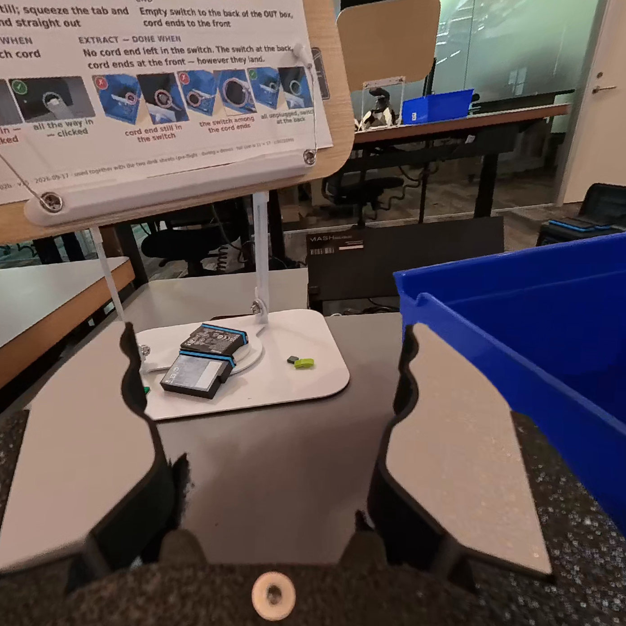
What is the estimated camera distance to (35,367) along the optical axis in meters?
0.36

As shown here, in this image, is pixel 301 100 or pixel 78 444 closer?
pixel 78 444

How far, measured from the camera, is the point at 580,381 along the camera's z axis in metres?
0.29

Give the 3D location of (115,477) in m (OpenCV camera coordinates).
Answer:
(-0.038, 0.032, 0.063)

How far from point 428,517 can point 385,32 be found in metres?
1.64

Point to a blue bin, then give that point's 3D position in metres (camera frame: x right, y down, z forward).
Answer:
(585,357), at (0.200, 0.036, 0.296)

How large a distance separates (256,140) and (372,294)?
0.906 feet

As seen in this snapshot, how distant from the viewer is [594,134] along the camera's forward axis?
3664mm

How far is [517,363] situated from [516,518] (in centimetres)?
9.5

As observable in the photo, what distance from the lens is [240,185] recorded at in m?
0.28

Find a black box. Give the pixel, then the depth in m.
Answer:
(398, 259), 0.514 m

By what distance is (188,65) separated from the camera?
26.5 cm

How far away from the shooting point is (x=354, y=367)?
0.32 metres

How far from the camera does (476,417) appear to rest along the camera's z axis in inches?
3.43

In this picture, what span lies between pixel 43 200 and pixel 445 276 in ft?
0.80

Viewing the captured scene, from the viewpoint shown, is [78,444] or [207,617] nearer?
[207,617]

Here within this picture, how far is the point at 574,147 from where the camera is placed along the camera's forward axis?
11.890ft

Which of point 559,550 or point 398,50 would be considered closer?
point 559,550

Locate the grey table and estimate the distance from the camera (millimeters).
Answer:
[258,473], 219 millimeters

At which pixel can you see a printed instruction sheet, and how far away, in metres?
(100, 68), 0.231 metres

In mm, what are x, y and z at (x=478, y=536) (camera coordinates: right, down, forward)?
(27, 38, 61)
